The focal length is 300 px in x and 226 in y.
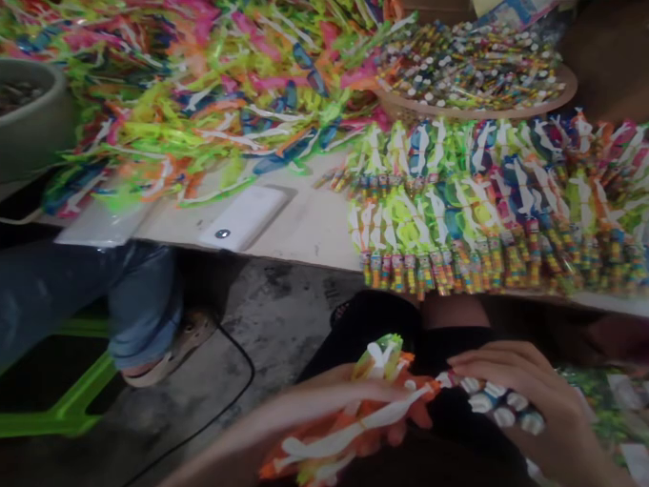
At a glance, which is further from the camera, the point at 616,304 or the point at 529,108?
the point at 529,108

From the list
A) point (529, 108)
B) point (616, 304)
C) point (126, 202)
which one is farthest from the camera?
point (126, 202)

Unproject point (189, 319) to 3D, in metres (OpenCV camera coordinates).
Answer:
(-0.355, 0.273, 0.922)

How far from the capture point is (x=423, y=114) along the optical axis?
465mm

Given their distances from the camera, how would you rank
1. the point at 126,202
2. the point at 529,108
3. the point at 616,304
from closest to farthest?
the point at 616,304 < the point at 529,108 < the point at 126,202

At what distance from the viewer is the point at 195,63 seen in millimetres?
557

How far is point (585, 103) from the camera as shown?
47.3 centimetres

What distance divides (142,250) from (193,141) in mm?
340

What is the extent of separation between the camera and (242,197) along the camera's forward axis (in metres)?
0.507

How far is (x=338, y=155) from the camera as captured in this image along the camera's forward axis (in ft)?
1.942

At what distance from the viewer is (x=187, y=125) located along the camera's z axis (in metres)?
0.598

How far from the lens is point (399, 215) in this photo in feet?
1.375

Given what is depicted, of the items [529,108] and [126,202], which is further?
[126,202]

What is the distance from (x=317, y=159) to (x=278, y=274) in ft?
2.026

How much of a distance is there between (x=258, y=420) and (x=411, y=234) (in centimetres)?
29.2

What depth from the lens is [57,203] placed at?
57.0 centimetres

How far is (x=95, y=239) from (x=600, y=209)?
0.746 meters

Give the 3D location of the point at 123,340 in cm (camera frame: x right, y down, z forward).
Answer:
(-45.5, 29.7, 81.8)

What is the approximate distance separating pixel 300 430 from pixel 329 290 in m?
0.776

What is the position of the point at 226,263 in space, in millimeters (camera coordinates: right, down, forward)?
(-304, 80, 1047)

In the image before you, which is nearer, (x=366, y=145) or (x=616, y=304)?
(x=616, y=304)

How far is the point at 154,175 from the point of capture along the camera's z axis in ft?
1.850

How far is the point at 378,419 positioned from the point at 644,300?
0.408 m
